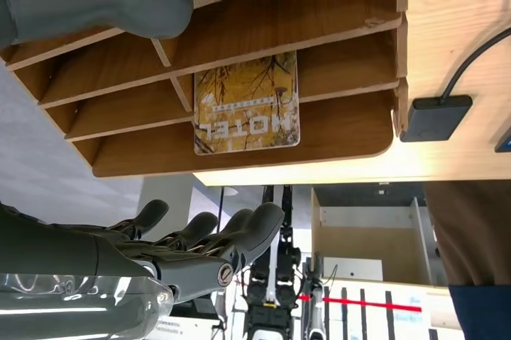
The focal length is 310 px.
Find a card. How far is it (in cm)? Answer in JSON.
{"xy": [247, 103], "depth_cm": 14.2}
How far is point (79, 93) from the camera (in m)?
0.17
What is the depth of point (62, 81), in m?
0.18
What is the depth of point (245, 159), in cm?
16.2
